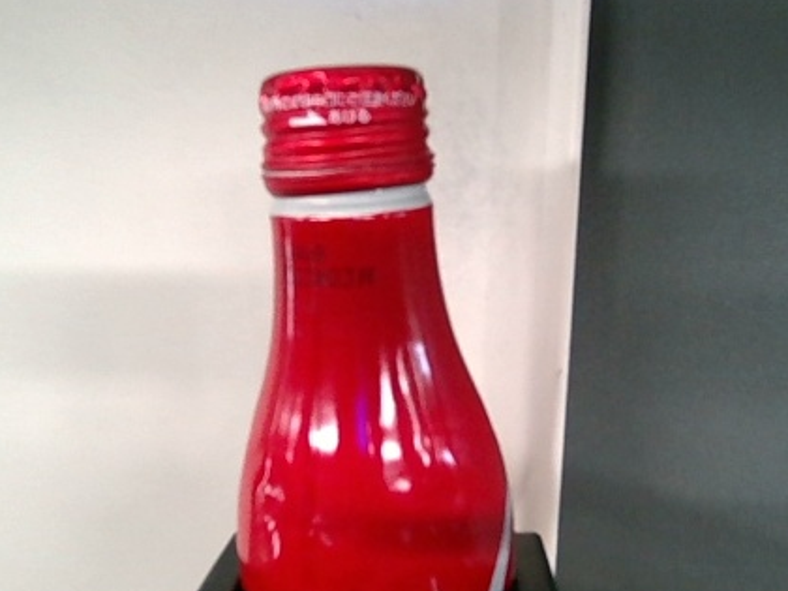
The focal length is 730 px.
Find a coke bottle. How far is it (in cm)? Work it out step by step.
Location: (374, 501)
Edge pixels: (256, 417), (486, 417)
Span in pixels = 486 − 256 = 230 px
Physical span ≈ 3.8 cm
Distance = focal length × physical span ÷ span in pixels = 730 × 3.8 ÷ 230 = 12.1 cm
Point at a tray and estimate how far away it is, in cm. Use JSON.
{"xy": [45, 51], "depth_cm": 22.6}
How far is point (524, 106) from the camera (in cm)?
20.5
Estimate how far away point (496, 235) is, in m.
0.210
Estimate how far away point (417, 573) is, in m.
0.112
